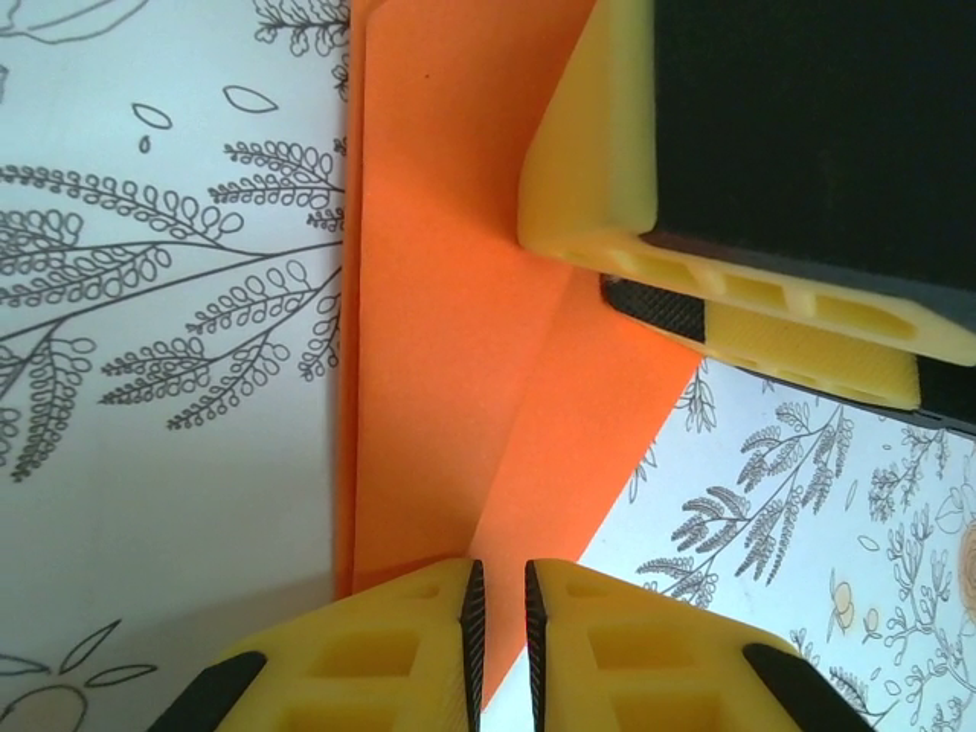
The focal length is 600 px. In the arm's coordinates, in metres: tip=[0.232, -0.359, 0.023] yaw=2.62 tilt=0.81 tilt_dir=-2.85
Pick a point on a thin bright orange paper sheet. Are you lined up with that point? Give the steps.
Thin bright orange paper sheet: pixel (507, 403)
Spot straight below the gripper: (475, 574)
Offset right in the picture ≈ 0.005 m
Offset up in the picture ≈ 0.028 m
Picture right, in the arm's axes = (cos(yaw), sin(yaw)) = (cos(2.62), sin(2.62)) = (-0.867, 0.498)
Picture up, in the arm's axes = (-sin(yaw), cos(yaw)) = (-0.498, -0.867)
Move = offset right × picture right + offset up × picture up = 0.005 × (-0.867, 0.498) + 0.028 × (-0.498, -0.867) = (-0.018, -0.022) m
Target = tip + move = (0.232, -0.359) + (-0.018, -0.022) = (0.214, -0.381) m
Distance to move = √((-0.018)² + (-0.022)²) = 0.028 m
Lined up (within 0.02 m)? 0.028 ≥ 0.02, so no
